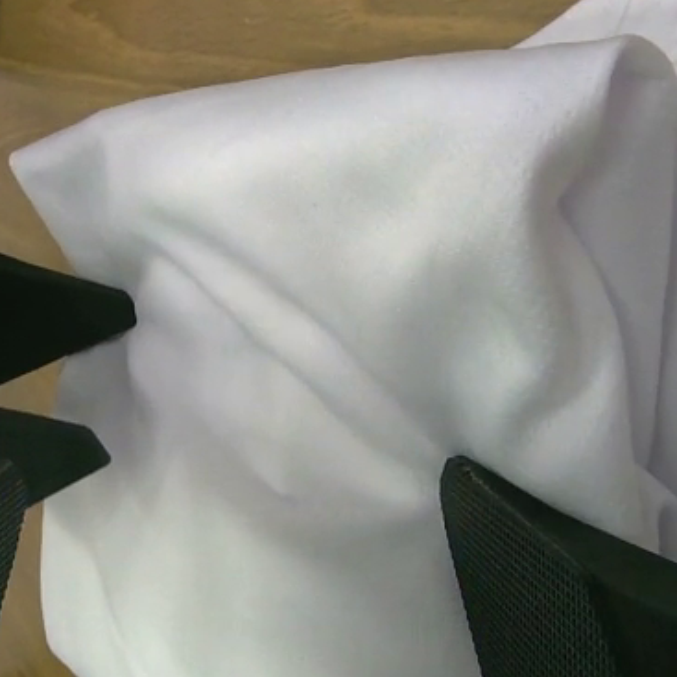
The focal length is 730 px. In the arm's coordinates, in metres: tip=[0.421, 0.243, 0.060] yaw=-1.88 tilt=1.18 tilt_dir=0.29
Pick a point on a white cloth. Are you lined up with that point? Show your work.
White cloth: at (393, 268)
Spot straight below the gripper: (335, 462)
Error right in the picture ~ 0.037 m
Error up in the picture ~ 0.039 m
Picture right, in the arm's axes = (cos(yaw), sin(yaw)) = (cos(-1.88), sin(-1.88)) = (-0.304, -0.953)
Picture up, in the arm's axes = (-sin(yaw), cos(yaw)) = (0.953, -0.304)
Move = error right * picture right + error up * picture up = 0.037 * (-0.304, -0.953) + 0.039 * (0.953, -0.304) = (0.026, -0.047) m
Goal = tip + move = (0.421, 0.243) + (0.026, -0.047) = (0.447, 0.196) m
Length of the move = sqrt(0.026**2 + (-0.047)**2) = 0.054 m
Lined up (within 0.02 m)? 0.054 >= 0.02, so no
